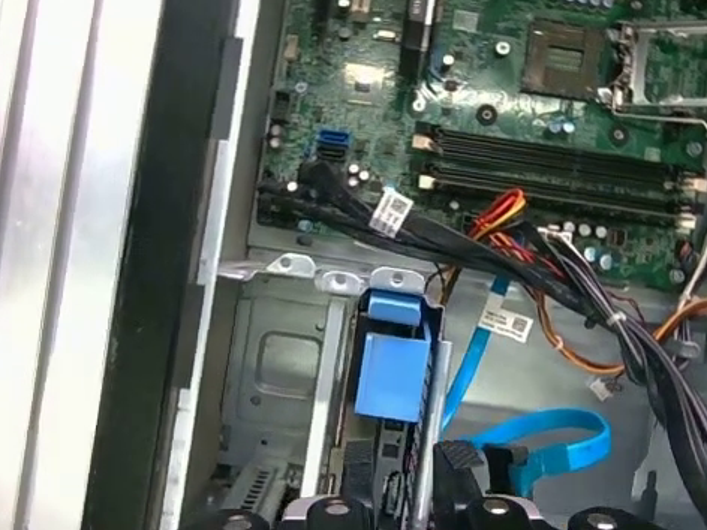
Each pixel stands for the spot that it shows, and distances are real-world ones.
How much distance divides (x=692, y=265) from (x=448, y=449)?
240 mm

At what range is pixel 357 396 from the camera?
196 millimetres

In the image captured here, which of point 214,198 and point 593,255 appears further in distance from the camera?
point 593,255

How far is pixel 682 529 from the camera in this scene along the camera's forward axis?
0.31 metres

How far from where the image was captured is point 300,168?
0.983 ft

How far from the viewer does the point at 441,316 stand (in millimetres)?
202

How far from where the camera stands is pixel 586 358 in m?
0.34

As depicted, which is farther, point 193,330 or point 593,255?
point 593,255

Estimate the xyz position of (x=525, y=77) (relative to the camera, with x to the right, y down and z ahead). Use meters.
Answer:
(0.096, -0.105, 0.325)

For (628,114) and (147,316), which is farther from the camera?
(628,114)

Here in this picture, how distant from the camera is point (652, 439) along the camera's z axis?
0.934 ft

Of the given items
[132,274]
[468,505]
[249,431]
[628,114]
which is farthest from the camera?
[249,431]

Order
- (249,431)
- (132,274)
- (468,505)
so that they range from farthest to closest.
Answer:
(249,431) → (132,274) → (468,505)

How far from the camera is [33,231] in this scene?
356 mm

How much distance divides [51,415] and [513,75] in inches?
13.13

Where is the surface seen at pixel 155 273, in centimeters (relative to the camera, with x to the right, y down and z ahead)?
(-5.8, 0.2, 17.6)

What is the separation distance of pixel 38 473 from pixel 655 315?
37.1 centimetres

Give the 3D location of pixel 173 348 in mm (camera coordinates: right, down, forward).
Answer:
(-53, 24, 178)

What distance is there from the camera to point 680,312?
30.7cm

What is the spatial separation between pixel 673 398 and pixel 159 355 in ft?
0.67

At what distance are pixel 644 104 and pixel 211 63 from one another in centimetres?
24.6

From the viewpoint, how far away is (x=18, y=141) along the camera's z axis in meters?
0.35

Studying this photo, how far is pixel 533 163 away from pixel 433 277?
0.09 meters
